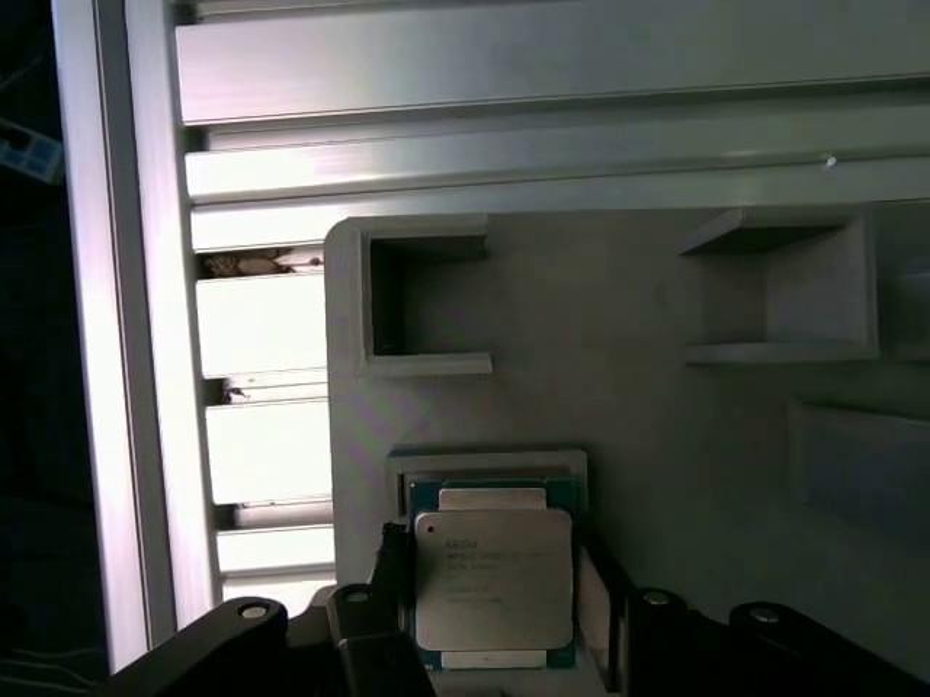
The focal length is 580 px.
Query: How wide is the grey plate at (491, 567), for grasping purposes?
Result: About 4.1 cm.
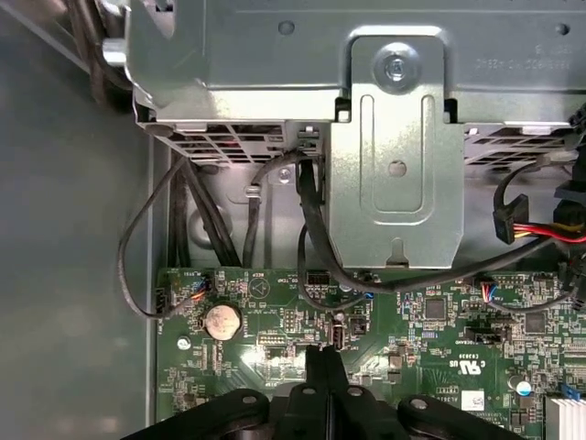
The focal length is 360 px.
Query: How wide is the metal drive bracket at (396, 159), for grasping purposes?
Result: About 4.9 cm.
